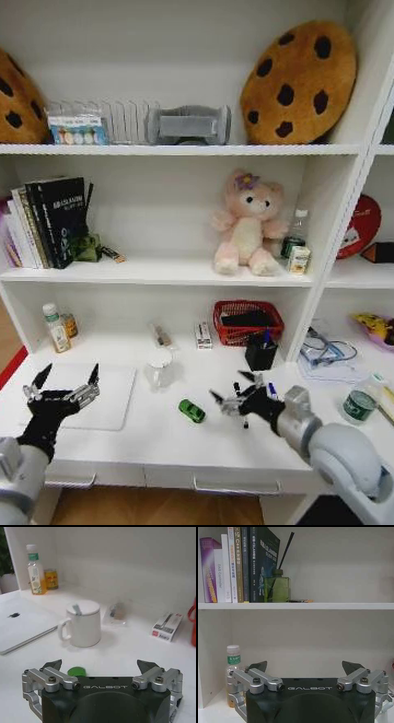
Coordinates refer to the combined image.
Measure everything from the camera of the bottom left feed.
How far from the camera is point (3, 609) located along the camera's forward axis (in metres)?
0.571

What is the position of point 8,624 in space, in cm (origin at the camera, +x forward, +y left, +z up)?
(48.3, 27.7, 0.1)

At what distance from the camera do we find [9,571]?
98.64 inches

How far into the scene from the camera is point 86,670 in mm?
348

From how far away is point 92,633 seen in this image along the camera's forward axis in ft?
1.318

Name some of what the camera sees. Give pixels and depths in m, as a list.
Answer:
- white mug [83,622]: 0.377 m
- small box [166,626]: 0.464 m
- laptop [12,622]: 0.492 m

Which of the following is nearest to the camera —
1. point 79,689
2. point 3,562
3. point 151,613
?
point 79,689

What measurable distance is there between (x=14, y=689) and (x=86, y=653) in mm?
170

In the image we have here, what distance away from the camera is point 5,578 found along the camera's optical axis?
2.550 meters

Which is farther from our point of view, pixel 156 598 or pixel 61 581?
pixel 61 581

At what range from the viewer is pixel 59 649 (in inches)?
15.92

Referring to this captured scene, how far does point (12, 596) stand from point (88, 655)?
0.529m

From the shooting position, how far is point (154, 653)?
0.399 m

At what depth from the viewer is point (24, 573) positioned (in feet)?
2.479

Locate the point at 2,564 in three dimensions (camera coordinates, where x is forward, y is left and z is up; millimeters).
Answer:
(2388, 1474, 942)

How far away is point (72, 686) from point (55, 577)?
0.724m

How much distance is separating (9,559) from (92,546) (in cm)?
221.2

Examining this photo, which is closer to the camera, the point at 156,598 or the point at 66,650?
the point at 66,650
